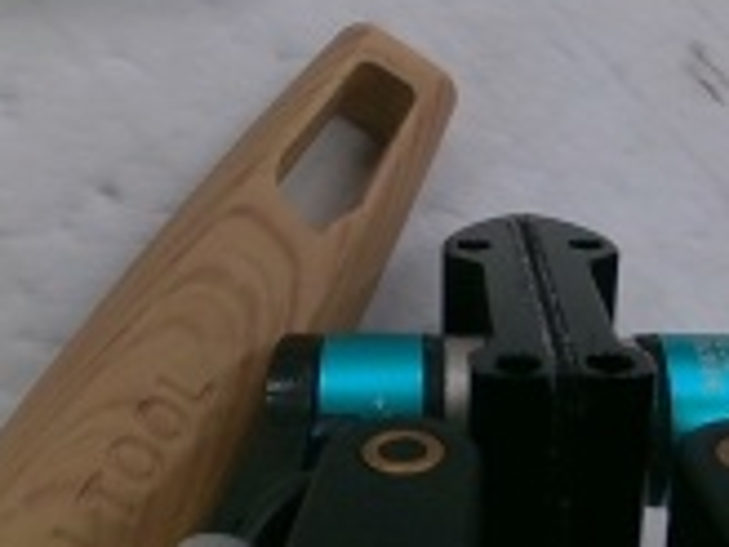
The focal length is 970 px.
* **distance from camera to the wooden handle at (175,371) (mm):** 80
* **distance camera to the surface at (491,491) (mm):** 74
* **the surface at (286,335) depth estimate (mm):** 83
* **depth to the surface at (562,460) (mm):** 73
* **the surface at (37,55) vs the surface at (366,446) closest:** surface at (366,446)
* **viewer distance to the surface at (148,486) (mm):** 76
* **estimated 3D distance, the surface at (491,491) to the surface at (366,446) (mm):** 13
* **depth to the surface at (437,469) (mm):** 64
